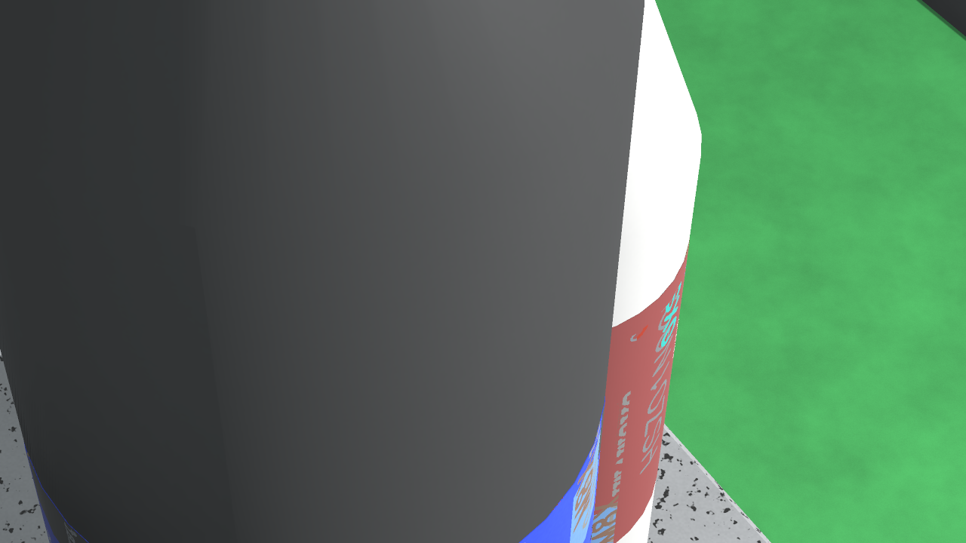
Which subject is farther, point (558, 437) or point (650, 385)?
point (650, 385)

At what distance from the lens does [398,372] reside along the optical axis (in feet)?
0.777

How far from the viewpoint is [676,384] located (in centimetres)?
151.2

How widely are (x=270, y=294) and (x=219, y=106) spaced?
0.024 metres

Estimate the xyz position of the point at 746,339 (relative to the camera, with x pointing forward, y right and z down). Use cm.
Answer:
(154.2, 20.3, 5.3)

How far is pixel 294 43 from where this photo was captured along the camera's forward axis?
208mm

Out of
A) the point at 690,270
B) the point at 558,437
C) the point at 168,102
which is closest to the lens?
the point at 168,102

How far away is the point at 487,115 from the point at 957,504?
1285 millimetres

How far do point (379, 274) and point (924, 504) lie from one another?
50.17 inches

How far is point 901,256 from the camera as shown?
1603 mm

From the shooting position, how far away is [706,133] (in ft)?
5.552

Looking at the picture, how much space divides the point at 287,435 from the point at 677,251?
0.445ft

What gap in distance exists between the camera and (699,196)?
164.3 centimetres

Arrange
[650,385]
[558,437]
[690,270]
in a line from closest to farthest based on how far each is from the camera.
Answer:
[558,437] < [650,385] < [690,270]

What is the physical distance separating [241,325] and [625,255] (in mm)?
131

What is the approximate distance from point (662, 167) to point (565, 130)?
0.394 ft

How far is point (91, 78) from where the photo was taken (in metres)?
0.213

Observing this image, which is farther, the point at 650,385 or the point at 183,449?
the point at 650,385

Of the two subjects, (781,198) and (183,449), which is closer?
(183,449)

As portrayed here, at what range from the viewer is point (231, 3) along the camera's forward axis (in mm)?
206

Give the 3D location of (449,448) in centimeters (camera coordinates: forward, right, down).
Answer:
(25.3, -0.4, 2.2)

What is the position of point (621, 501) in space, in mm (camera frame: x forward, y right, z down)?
(408, 28, 47)

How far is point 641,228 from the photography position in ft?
1.130
